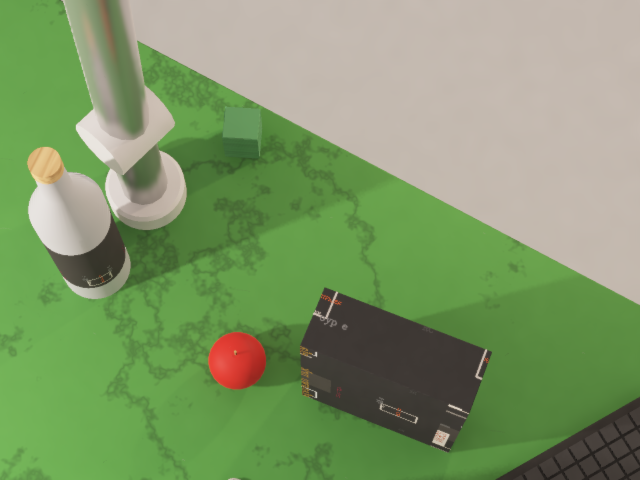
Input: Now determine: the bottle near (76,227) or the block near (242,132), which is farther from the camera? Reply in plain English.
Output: Of the bottle near (76,227) and the block near (242,132), the one sitting further away is the block.
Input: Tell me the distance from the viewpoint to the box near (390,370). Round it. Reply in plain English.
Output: The z-distance from the camera to the box near (390,370) is 121 cm.
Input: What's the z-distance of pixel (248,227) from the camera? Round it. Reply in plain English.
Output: From the lens, pixel (248,227) is about 148 cm away.
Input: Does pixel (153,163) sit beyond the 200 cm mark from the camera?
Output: Nope
